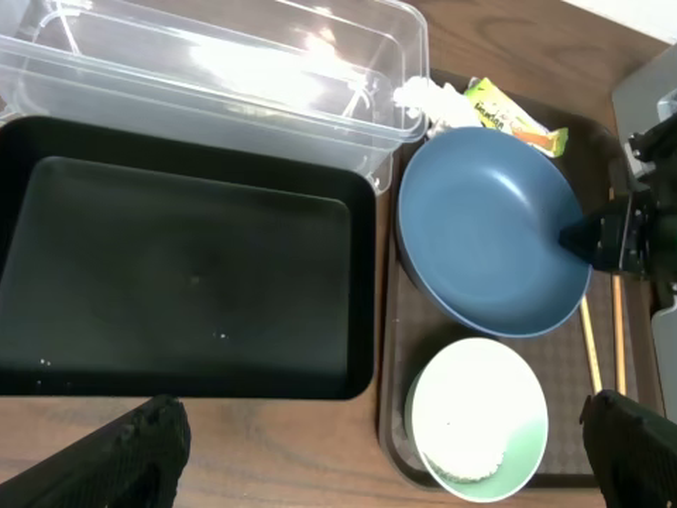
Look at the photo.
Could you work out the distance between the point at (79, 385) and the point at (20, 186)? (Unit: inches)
5.9 in.

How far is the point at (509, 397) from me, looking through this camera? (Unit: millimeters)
373 mm.

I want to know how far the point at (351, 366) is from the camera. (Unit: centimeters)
36.9 cm.

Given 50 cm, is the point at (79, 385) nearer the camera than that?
Yes.

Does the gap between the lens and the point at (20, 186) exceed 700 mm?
No.

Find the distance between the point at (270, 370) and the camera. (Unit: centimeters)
36.1 cm.

